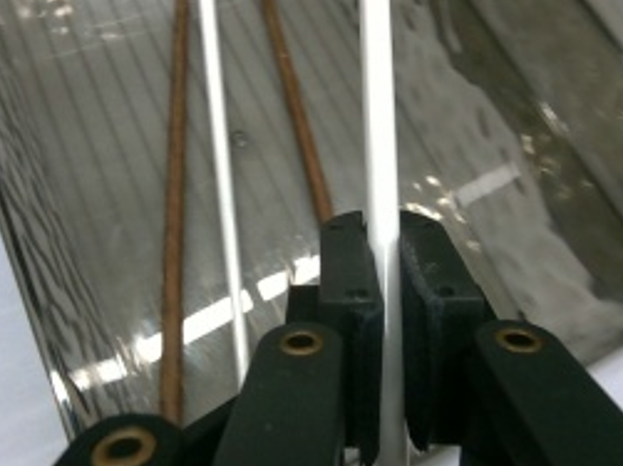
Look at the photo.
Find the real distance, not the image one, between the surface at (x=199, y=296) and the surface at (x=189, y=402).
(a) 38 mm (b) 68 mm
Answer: a
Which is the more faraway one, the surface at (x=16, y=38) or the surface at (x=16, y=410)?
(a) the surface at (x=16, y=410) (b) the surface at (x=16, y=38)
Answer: b
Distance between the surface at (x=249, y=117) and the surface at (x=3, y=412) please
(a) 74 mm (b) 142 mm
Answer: b
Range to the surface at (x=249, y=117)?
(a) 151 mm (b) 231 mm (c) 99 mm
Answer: b
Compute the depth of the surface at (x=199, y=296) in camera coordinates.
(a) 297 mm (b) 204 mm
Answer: b
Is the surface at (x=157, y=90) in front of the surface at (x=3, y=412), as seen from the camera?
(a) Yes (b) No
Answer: b
